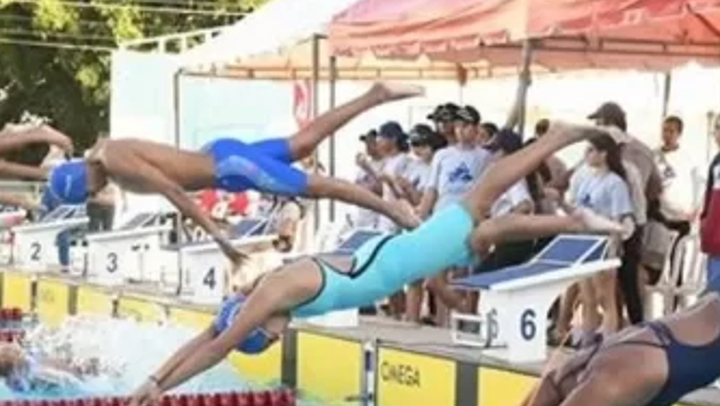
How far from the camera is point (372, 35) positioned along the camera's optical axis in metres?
14.0

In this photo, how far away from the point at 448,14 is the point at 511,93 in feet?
29.4

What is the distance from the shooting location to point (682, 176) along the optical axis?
80.6ft

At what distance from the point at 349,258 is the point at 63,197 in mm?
1995

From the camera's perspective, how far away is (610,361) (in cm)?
542

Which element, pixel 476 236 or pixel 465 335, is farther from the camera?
pixel 465 335

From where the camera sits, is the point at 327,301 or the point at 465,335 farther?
the point at 465,335

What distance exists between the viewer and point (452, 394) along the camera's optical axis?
11.0m

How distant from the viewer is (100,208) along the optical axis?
67.7 ft

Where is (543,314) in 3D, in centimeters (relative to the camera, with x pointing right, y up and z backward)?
(105, -64, -1101)

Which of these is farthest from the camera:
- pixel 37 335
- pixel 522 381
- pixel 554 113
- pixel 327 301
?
pixel 554 113

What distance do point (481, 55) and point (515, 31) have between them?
5.23 m

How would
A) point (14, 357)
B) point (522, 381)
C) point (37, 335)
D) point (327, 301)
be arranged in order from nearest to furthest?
point (327, 301) < point (522, 381) < point (14, 357) < point (37, 335)

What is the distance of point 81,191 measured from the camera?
378 inches

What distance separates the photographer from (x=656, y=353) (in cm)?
547

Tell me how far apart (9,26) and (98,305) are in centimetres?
1816

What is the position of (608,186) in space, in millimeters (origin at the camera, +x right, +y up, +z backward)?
(1426, 93, -11061)

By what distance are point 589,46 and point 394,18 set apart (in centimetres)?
215

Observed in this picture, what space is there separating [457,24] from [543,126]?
3.23ft

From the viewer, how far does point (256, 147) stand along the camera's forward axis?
979cm

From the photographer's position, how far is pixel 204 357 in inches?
311

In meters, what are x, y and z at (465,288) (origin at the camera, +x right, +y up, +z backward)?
(0.65, -0.52, -11.80)

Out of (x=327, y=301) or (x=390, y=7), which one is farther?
(x=390, y=7)
